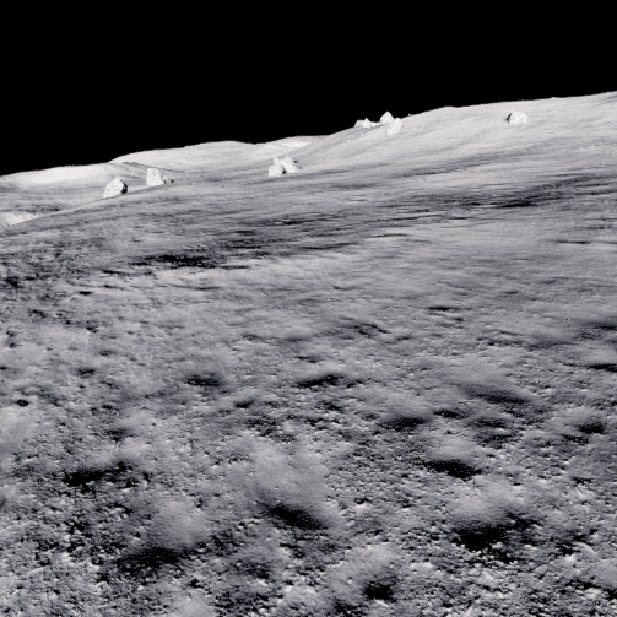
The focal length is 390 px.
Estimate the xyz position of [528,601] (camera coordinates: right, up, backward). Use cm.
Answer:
(219, -290, -412)

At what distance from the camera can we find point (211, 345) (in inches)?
412

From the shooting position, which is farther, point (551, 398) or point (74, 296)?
point (74, 296)

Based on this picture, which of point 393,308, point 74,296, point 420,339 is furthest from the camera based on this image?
point 74,296

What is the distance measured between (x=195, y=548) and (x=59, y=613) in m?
1.50

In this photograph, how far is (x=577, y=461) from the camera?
5.59m

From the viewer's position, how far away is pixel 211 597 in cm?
452

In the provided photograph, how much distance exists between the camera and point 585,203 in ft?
70.5

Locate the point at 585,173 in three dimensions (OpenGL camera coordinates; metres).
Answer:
(23.16, 11.35, -32.13)

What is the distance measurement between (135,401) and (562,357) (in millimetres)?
8773

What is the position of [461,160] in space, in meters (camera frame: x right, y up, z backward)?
(21.27, 20.71, -53.20)

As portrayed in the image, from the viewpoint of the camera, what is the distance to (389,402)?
7.30 m

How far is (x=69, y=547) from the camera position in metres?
5.32

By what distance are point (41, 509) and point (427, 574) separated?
5436 millimetres

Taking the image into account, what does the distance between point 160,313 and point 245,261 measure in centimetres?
605

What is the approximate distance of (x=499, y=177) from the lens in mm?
36057

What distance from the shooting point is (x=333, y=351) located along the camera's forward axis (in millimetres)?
9345

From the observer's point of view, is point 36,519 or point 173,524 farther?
point 36,519

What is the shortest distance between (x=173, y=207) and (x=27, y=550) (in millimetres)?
45749

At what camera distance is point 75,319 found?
13.7 meters

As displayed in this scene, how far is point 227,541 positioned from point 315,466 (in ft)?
5.18

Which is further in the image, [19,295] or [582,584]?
[19,295]

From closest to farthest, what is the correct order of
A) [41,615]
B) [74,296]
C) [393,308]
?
[41,615] < [393,308] < [74,296]
